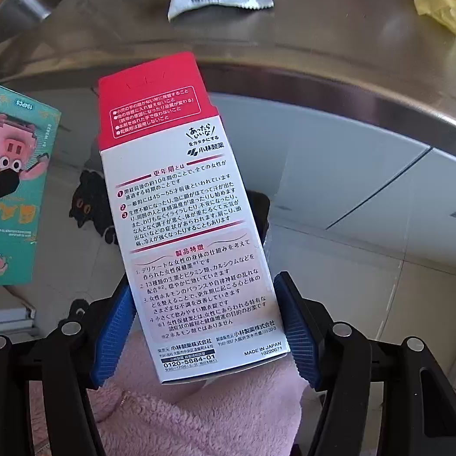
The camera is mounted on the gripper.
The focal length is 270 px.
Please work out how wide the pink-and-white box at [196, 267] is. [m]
0.054 meters

